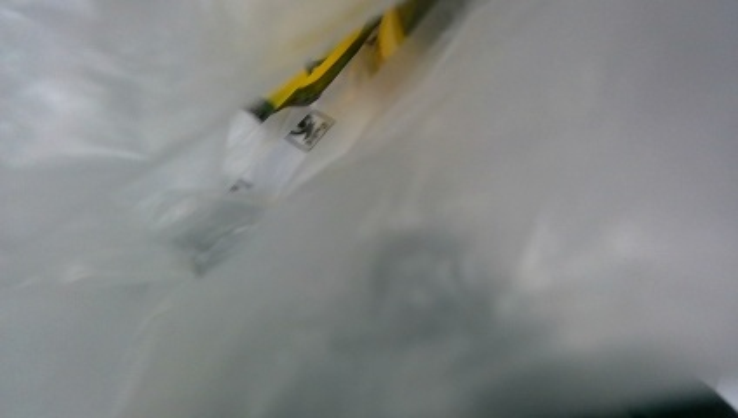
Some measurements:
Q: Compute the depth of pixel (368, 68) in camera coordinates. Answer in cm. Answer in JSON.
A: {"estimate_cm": 12.5}
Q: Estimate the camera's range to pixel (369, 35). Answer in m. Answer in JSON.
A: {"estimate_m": 0.130}
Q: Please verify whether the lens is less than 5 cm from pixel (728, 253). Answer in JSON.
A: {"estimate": false}
